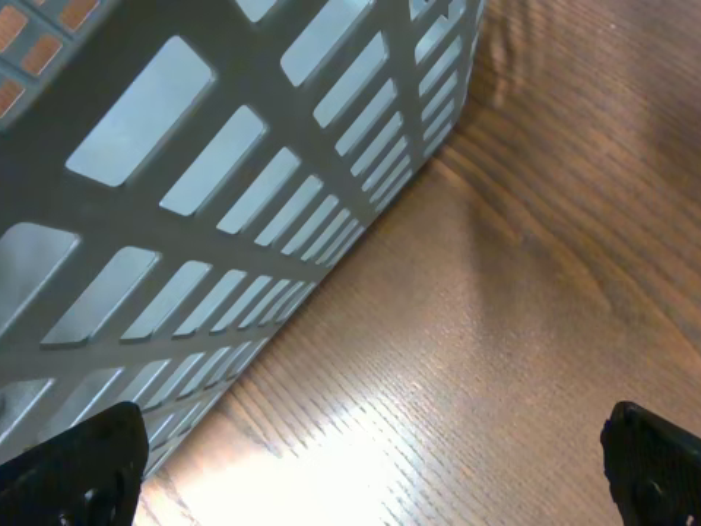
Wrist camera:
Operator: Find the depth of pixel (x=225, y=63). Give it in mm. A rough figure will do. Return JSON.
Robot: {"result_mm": 78}
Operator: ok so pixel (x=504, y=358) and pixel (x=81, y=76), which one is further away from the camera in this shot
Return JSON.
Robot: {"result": "pixel (x=504, y=358)"}
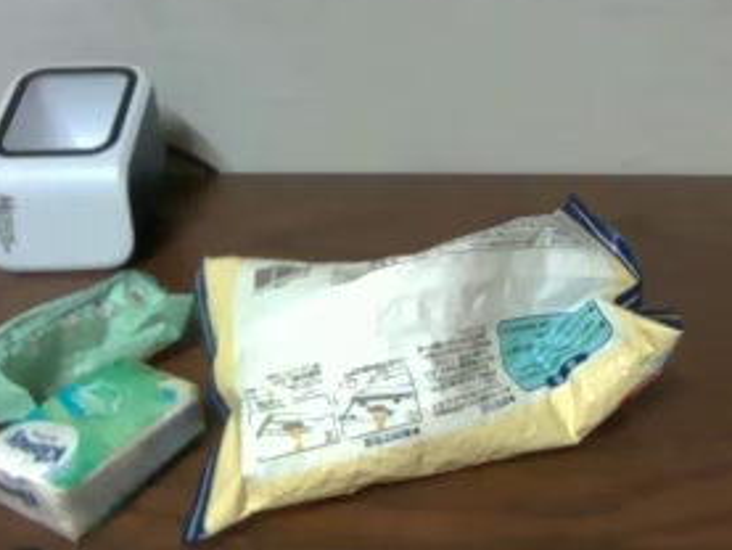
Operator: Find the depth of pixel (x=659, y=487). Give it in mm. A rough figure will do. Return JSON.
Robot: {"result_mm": 322}
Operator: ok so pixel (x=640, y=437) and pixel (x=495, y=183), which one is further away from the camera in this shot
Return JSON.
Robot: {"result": "pixel (x=495, y=183)"}
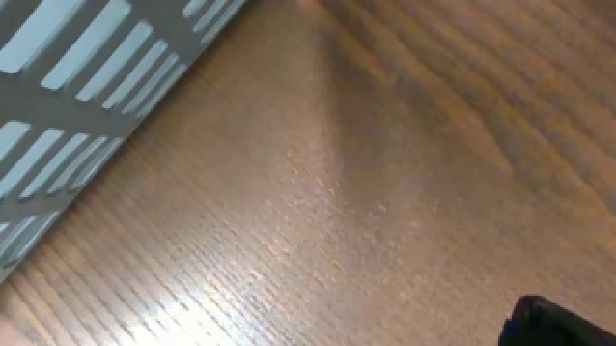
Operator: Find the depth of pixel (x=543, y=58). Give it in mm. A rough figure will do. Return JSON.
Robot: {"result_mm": 272}
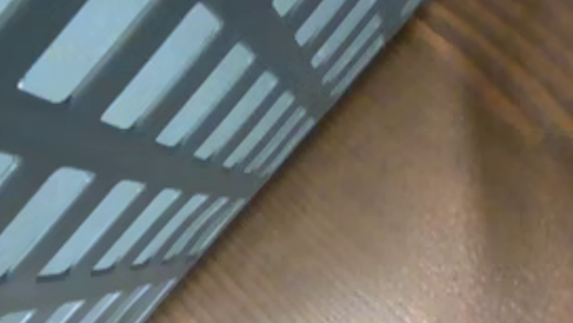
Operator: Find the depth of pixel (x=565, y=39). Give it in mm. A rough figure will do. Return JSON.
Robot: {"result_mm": 263}
